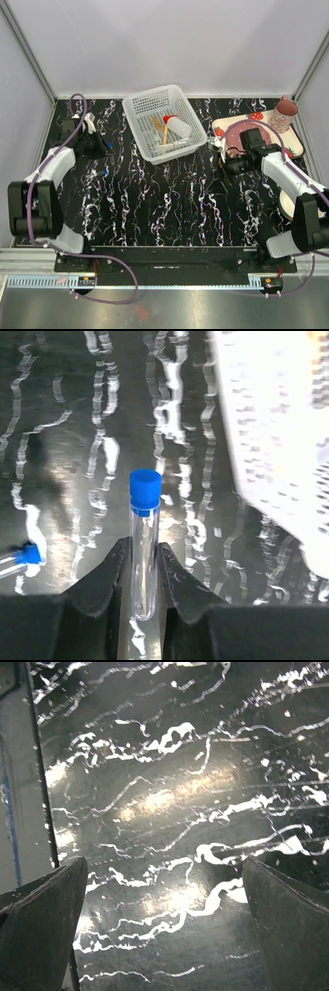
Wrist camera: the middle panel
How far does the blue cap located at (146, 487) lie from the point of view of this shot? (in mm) ~118 millimetres
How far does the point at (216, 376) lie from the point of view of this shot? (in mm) ~269 millimetres
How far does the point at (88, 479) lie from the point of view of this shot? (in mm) ~225 millimetres
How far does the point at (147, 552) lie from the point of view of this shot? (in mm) ~137 millimetres
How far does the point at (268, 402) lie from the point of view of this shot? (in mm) ~228 millimetres
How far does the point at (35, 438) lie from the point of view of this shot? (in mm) ~202 millimetres
